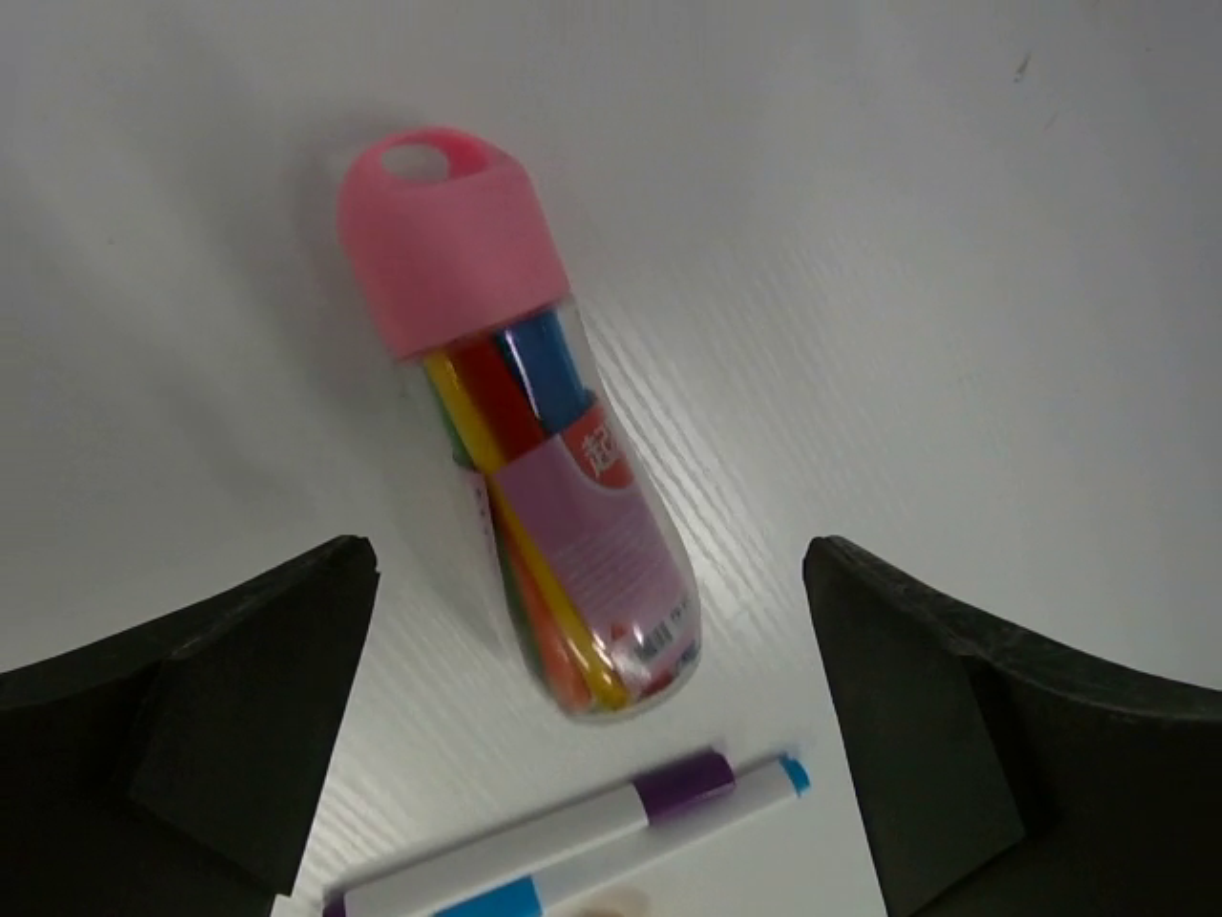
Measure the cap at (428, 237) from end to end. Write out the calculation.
Real size ~ 3.9 cm
Edge pixels: (354, 268), (535, 195)
Size in the image = sqrt((535 - 354)**2 + (268 - 195)**2) = 195 px
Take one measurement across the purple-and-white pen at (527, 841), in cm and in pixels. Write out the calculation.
Real size ~ 1.3 cm
Edge pixels: (521, 824), (538, 868)
Size in the image = sqrt((538 - 521)**2 + (868 - 824)**2) = 47 px
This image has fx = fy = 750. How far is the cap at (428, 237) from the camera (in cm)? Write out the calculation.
Depth = focal length * real size / size in the image = 750 * 3.9 / 195 = 15.0 cm
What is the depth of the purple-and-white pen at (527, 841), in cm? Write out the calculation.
Depth = focal length * real size / size in the image = 750 * 1.3 / 47 = 20.7 cm
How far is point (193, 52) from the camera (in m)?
0.15
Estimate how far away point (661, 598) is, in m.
0.17
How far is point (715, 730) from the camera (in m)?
0.23
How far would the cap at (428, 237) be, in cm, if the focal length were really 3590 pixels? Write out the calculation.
Depth = focal length * real size / size in the image = 3590 * 3.9 / 195 = 71.8 cm
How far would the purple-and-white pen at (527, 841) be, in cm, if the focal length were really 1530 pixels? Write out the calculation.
Depth = focal length * real size / size in the image = 1530 * 1.3 / 47 = 42.3 cm
